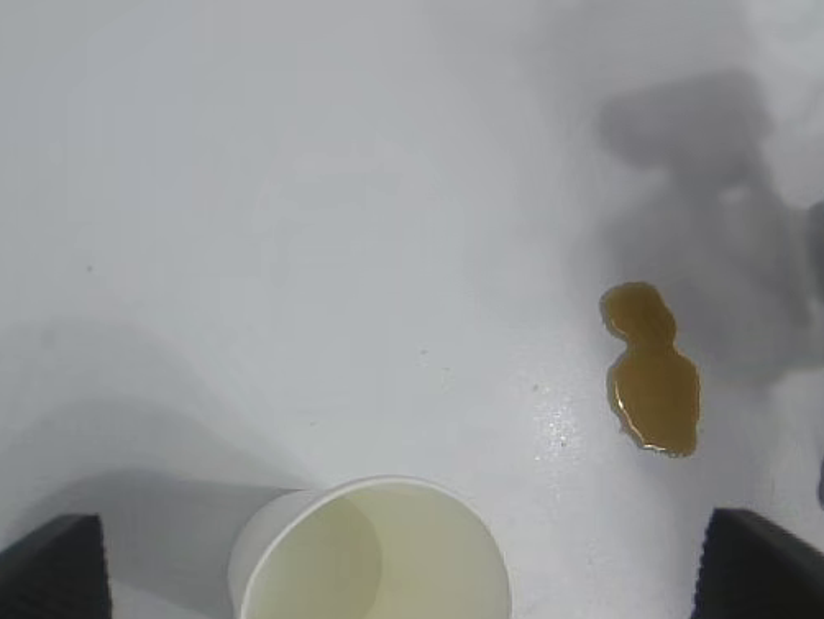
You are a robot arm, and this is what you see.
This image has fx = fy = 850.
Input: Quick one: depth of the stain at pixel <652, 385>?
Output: 31.7 centimeters
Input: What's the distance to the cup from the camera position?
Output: 27.4 centimeters
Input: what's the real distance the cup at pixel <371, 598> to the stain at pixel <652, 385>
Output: 13.0 centimeters
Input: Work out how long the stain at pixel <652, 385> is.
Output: 6.3 centimeters
